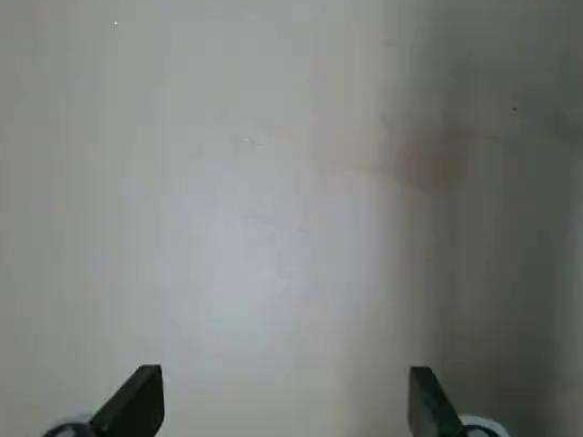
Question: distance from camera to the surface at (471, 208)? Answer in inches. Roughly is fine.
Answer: 23 inches.

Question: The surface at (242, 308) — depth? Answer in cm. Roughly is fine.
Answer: 63 centimeters.

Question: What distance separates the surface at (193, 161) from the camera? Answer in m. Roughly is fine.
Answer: 0.60 meters.

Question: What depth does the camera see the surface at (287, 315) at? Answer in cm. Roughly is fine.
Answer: 62 centimeters.

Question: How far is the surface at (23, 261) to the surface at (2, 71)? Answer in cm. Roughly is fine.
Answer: 27 centimeters.

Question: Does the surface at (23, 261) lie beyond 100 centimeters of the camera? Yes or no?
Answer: No.

